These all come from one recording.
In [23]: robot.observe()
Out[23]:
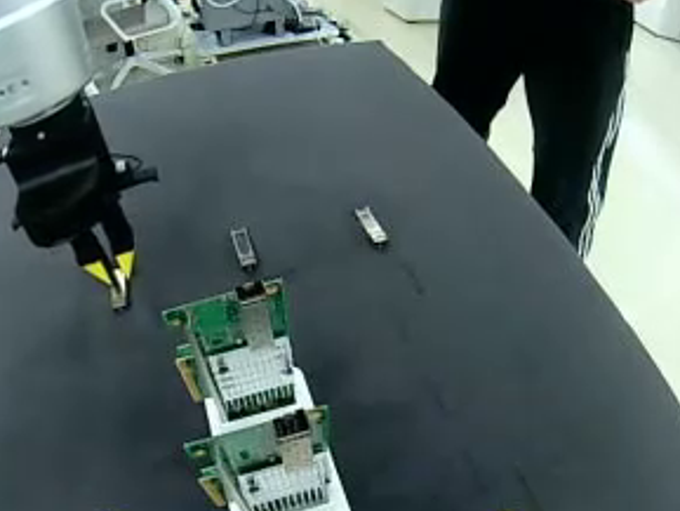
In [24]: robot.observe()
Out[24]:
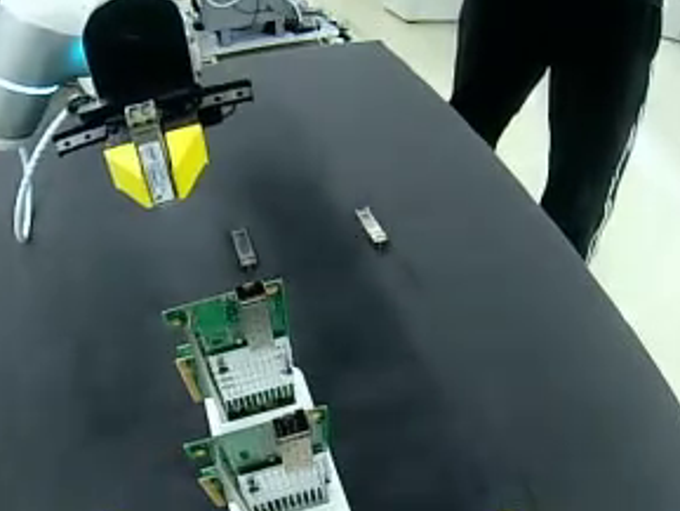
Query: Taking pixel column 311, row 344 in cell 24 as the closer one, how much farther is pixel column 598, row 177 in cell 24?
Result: approx. 23.6 inches
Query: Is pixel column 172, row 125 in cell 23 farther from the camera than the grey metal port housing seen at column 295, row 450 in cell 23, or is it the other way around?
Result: pixel column 172, row 125 in cell 23
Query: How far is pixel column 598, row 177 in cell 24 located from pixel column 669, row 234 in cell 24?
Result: approx. 37.3 inches
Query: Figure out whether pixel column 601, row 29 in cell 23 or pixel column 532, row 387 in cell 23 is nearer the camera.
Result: pixel column 532, row 387 in cell 23
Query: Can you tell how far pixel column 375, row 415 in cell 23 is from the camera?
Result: approx. 14.1 inches
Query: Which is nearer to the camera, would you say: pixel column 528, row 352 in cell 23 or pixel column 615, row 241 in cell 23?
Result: pixel column 528, row 352 in cell 23
